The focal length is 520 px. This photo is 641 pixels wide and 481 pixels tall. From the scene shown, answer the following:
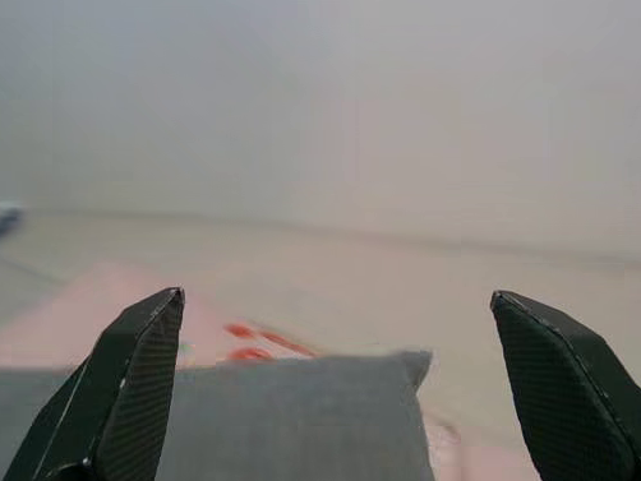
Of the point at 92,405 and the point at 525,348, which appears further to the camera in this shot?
the point at 525,348

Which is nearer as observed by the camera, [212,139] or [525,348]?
[525,348]

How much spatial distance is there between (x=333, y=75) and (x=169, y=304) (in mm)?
741

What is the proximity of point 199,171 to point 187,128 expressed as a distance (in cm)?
7.5

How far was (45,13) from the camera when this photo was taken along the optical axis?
80.9cm

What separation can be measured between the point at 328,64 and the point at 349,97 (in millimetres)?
58

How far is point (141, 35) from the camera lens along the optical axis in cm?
80.5

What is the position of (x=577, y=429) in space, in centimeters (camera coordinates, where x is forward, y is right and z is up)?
(8.2, 3.9, -2.9)

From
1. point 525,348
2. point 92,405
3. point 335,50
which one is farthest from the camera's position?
point 335,50

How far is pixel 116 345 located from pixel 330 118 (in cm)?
76.2

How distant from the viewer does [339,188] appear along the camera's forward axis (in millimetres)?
856

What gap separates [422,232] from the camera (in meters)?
0.87

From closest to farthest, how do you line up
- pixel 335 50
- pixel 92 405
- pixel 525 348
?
pixel 92 405
pixel 525 348
pixel 335 50

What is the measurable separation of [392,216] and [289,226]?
0.576 feet

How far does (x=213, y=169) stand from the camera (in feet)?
2.85

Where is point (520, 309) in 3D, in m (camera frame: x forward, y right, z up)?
(0.103, 0.039, -0.013)

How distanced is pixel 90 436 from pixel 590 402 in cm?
7.1

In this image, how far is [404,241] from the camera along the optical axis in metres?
0.88

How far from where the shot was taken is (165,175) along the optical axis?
885 mm

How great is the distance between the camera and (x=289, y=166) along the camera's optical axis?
85.1 centimetres

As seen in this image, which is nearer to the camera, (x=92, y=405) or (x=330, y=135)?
(x=92, y=405)

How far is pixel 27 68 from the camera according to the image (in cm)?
84.3

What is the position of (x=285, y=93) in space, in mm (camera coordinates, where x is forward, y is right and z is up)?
(810, -55, 228)
